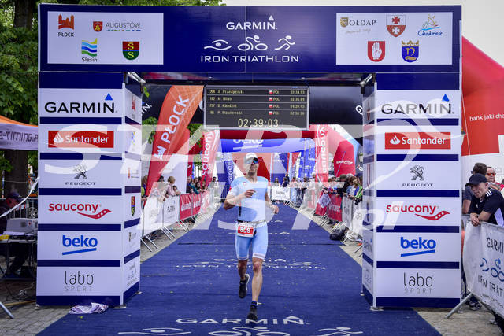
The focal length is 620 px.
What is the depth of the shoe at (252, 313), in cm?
652.0
